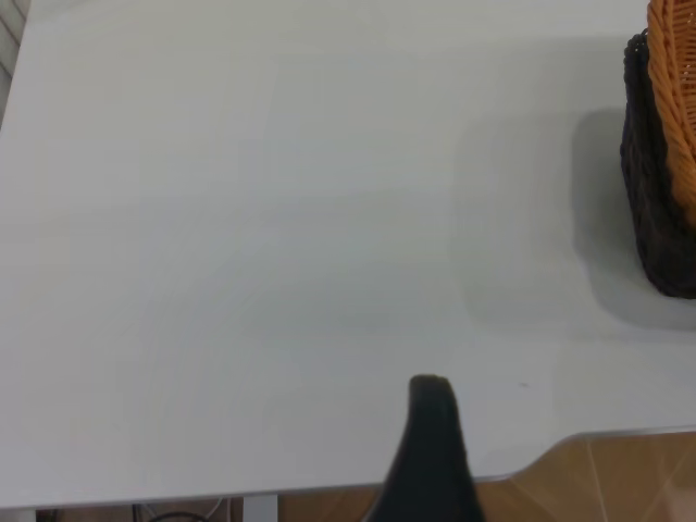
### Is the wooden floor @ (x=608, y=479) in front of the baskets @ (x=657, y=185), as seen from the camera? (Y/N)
N

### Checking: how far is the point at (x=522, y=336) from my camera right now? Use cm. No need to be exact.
That's 50 cm.

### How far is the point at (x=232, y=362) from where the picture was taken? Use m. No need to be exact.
That's 0.50 m.

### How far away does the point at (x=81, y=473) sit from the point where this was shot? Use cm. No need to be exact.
It's 46 cm away.

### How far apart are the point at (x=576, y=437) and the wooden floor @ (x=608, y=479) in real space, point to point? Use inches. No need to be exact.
Looks like 37 in.

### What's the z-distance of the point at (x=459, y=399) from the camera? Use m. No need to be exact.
I'd say 0.48 m.

